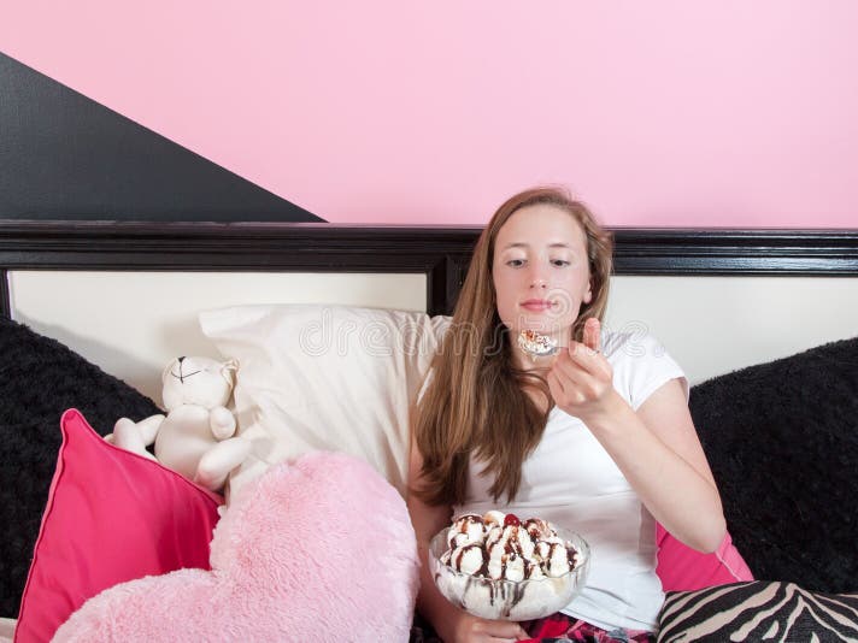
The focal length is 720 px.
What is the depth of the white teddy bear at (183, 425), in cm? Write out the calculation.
Edges: (118, 420), (231, 473)
True size ≈ 25.2 cm
Size in pixels = sqrt((231 - 118)^2 + (473 - 420)^2) = 125 px
Depth = focal length * true size / size in pixels = 720 * 25.2 / 125 = 145.2 cm
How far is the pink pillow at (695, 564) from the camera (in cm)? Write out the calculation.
Edges: (656, 572), (751, 572)
True size ≈ 18.3 cm
Size in pixels = 751 - 656 = 95 px
Depth = focal length * true size / size in pixels = 720 * 18.3 / 95 = 138.7 cm
